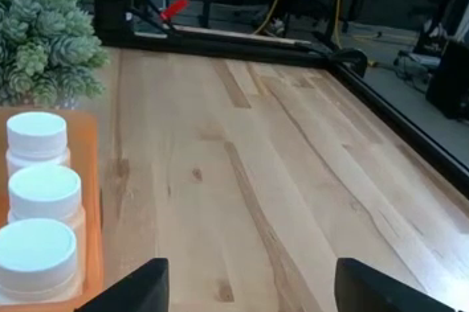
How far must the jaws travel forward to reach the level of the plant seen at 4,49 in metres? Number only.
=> 0.238
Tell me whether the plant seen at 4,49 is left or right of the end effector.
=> left
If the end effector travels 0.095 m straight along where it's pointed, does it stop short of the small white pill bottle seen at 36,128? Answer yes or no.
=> Yes.
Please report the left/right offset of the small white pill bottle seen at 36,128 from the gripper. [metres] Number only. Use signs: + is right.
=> -0.112
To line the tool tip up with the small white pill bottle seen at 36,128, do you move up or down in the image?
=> up
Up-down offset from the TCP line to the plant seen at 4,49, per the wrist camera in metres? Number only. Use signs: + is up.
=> +0.055
